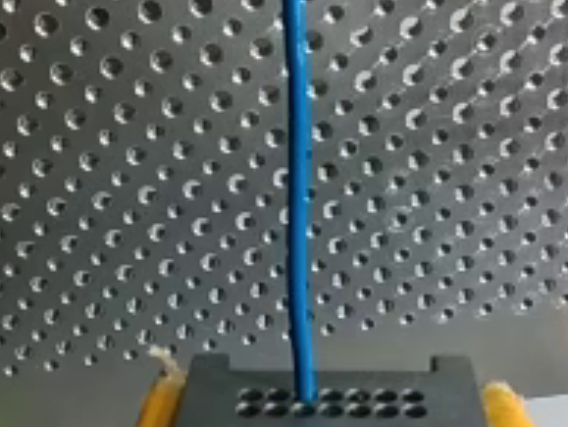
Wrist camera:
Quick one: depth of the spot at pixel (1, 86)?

366 mm

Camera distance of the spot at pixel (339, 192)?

398 mm

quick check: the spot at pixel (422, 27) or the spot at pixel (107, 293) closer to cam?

the spot at pixel (422, 27)

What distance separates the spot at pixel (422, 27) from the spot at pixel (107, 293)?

192 mm

